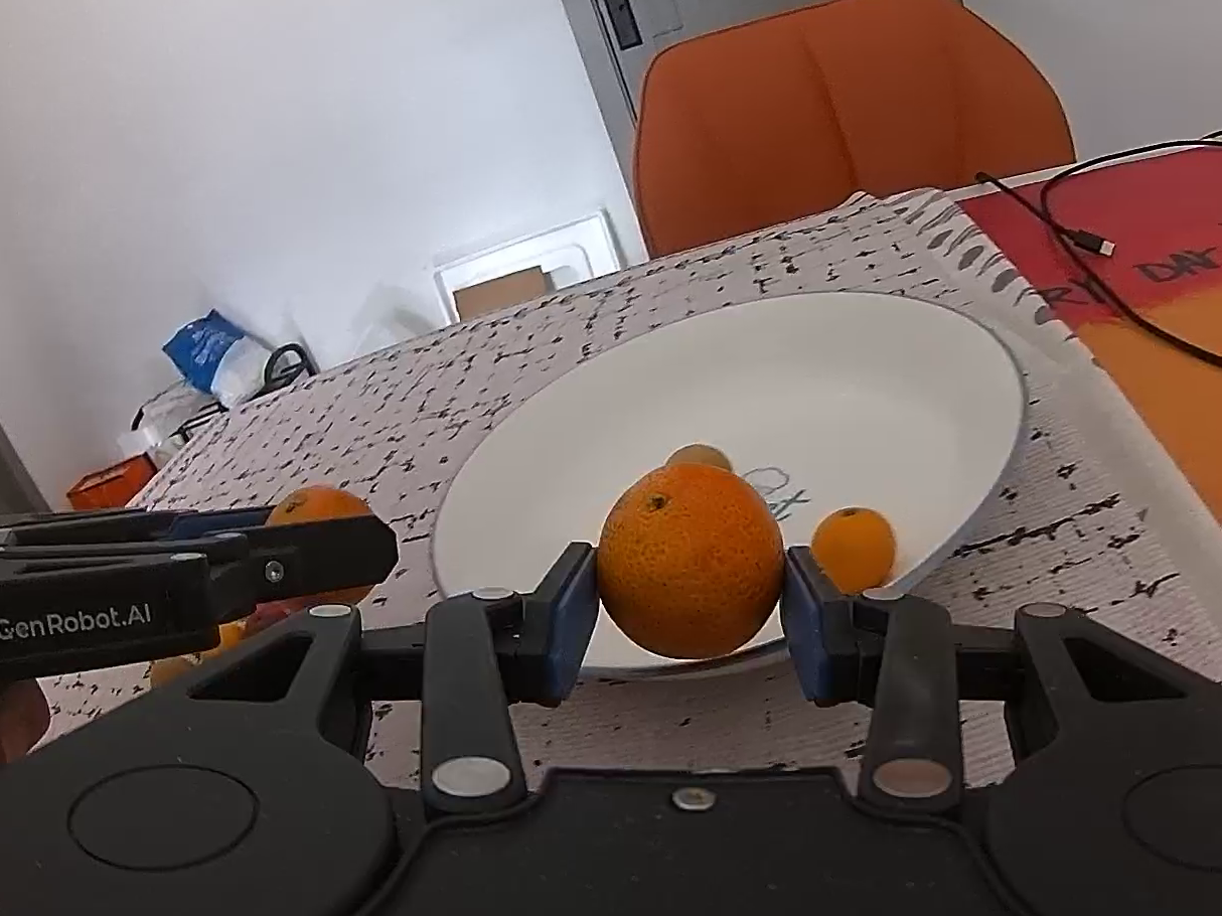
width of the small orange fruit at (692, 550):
0.032 metres
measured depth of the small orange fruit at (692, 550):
0.121 metres
